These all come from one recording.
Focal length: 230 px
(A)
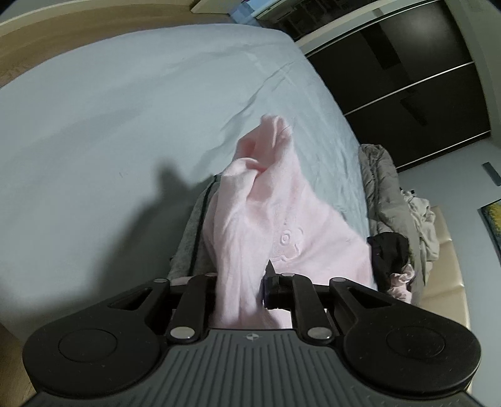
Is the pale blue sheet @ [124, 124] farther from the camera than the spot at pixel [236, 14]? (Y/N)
N
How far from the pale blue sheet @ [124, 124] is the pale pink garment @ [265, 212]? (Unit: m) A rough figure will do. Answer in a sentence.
As the crow flies, the pale pink garment @ [265, 212] to the pale blue sheet @ [124, 124] is 0.16 m.
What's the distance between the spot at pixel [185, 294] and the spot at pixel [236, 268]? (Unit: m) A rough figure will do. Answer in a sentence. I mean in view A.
The distance from the spot at pixel [185, 294] to the spot at pixel [236, 268] is 0.03 m.
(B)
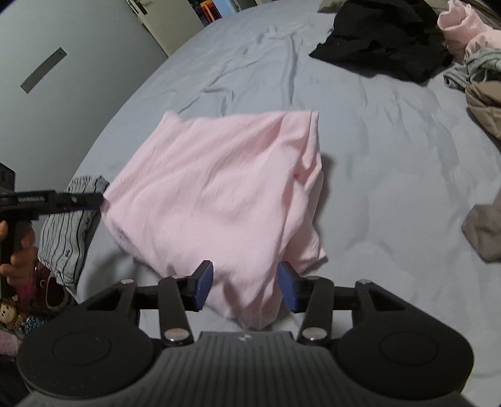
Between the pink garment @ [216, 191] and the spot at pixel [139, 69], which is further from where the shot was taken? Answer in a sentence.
Ranking the spot at pixel [139, 69] and the pink garment @ [216, 191] by depth, the farther comes out as the spot at pixel [139, 69].
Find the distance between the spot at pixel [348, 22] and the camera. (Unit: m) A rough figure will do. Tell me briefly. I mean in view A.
The depth of the spot at pixel [348, 22] is 1.54 m.
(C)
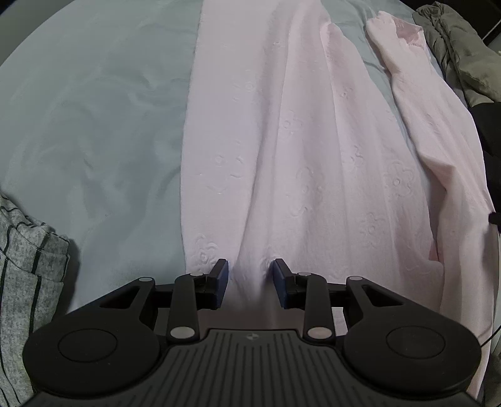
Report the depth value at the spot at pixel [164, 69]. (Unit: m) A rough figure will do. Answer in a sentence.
The camera depth at the spot at pixel [164, 69] is 0.20 m.
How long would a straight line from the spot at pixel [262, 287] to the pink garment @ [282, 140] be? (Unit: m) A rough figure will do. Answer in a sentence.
The distance of the spot at pixel [262, 287] from the pink garment @ [282, 140] is about 0.12 m.
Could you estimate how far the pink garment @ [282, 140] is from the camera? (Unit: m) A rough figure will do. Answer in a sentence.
The pink garment @ [282, 140] appears at a camera distance of 0.19 m.
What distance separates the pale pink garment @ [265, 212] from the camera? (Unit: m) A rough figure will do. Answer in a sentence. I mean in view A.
The camera sees the pale pink garment @ [265, 212] at a depth of 0.13 m.
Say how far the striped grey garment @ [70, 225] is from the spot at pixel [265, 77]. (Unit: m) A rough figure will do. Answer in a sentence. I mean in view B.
The distance of the striped grey garment @ [70, 225] from the spot at pixel [265, 77] is about 0.54 m.
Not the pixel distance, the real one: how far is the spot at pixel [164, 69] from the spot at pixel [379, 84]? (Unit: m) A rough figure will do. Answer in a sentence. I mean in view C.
The segment joining the spot at pixel [164, 69] and the spot at pixel [379, 84] has a length of 0.28 m.
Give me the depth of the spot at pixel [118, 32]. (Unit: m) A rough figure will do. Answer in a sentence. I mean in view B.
In camera coordinates, the spot at pixel [118, 32] has a depth of 1.28 m.
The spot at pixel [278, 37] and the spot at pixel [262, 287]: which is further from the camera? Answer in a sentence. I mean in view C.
Comparing how far the spot at pixel [278, 37] and the spot at pixel [262, 287] are from the camera, the farther is the spot at pixel [278, 37].
